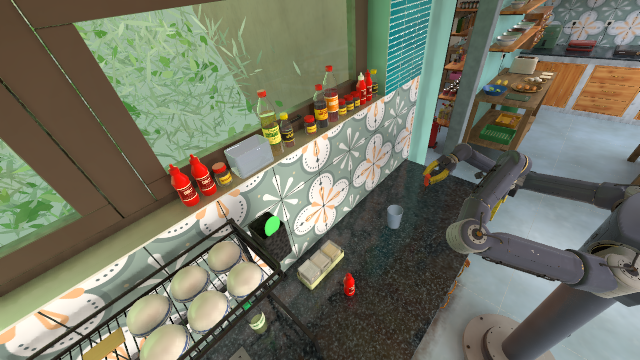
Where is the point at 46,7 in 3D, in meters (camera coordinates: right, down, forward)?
(-0.584, -0.368, 0.524)

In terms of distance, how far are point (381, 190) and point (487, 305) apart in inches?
49.04

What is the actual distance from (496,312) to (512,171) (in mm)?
1601

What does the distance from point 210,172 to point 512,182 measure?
1.090 meters

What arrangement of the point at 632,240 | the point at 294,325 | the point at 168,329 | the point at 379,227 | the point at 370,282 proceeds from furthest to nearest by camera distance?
the point at 379,227 → the point at 370,282 → the point at 294,325 → the point at 632,240 → the point at 168,329

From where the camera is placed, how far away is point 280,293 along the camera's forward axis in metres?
1.264

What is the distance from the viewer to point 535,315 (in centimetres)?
127.2

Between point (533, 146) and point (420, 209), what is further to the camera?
point (533, 146)

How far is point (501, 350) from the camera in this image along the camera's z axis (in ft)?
5.140

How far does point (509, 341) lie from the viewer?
1494 mm

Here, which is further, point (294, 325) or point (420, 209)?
point (420, 209)

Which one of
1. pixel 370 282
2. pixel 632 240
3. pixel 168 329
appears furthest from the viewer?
pixel 370 282

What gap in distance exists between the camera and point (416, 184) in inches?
70.67

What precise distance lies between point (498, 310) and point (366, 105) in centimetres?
186.1

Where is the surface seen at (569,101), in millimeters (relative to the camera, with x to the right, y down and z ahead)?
(3959, -1246, 3894)

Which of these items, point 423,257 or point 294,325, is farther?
point 423,257

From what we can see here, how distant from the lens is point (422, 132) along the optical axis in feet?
6.995

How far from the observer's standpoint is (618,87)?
3.472 meters

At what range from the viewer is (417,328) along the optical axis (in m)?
1.077

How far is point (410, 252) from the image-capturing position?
1.369m

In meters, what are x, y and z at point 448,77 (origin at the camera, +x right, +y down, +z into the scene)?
(2.877, -2.295, 5.494)

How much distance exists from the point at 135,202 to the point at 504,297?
2.503m

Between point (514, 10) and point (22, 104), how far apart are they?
11.064ft
